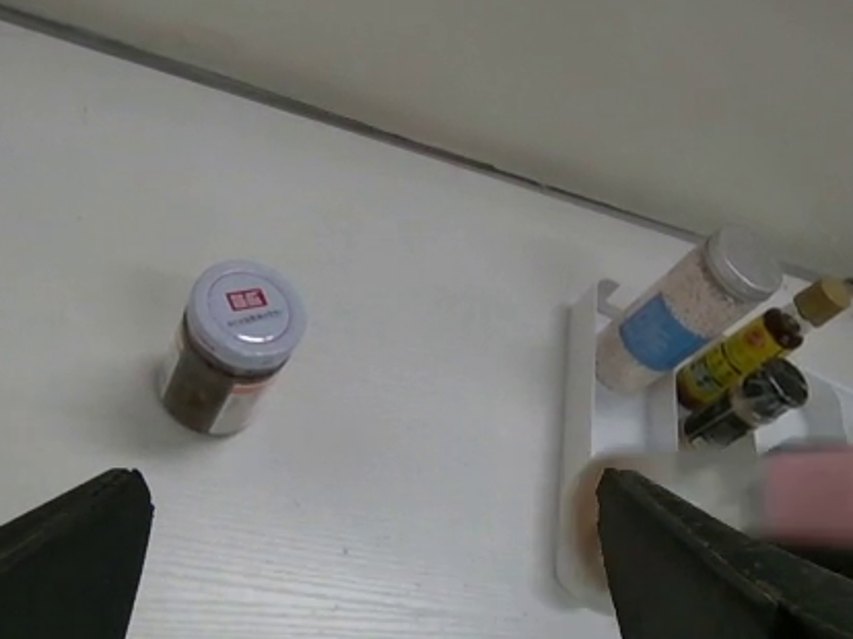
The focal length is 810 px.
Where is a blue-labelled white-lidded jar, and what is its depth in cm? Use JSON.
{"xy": [244, 318], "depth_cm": 41.2}
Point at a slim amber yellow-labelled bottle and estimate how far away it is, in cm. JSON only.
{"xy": [779, 328], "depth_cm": 59.1}
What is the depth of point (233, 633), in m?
0.428
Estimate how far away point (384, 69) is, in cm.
64.2
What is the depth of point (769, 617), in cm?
8.3
